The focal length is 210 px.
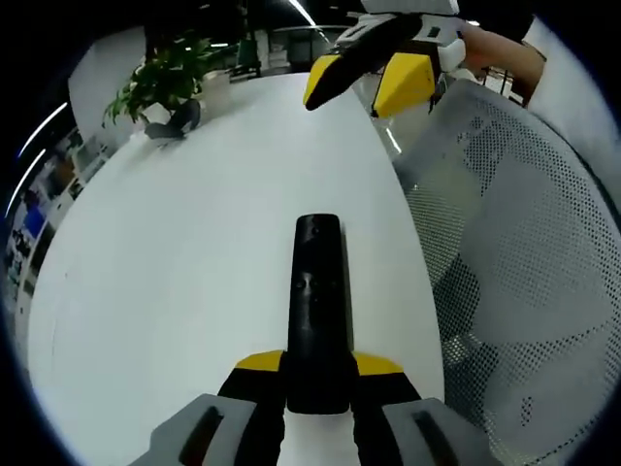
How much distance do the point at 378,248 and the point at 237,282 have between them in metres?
0.125

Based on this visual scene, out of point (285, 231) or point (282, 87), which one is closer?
point (285, 231)

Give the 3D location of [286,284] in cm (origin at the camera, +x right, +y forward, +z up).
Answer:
(-2.6, 15.7, -2.8)

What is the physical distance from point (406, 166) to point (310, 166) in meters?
0.127

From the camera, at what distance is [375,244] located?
0.581 ft

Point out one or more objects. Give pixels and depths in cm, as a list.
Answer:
- white table (175, 252): 17.7 cm
- slim black plastic remote control (316, 291): 12.3 cm

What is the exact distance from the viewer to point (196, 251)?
6.96 inches

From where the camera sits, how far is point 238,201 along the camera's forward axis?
215mm

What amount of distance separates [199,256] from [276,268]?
81mm

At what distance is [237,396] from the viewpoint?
0.061 m

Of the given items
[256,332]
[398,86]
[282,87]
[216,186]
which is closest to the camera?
[398,86]

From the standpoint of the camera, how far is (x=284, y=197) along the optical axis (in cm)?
21.5

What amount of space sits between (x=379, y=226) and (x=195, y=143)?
1.372 ft

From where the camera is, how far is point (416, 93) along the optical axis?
80mm

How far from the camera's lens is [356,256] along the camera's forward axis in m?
0.170

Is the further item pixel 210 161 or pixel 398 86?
pixel 210 161

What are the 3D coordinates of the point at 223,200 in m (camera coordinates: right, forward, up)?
(-0.114, 0.218, 0.058)

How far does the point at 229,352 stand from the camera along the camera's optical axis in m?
0.126
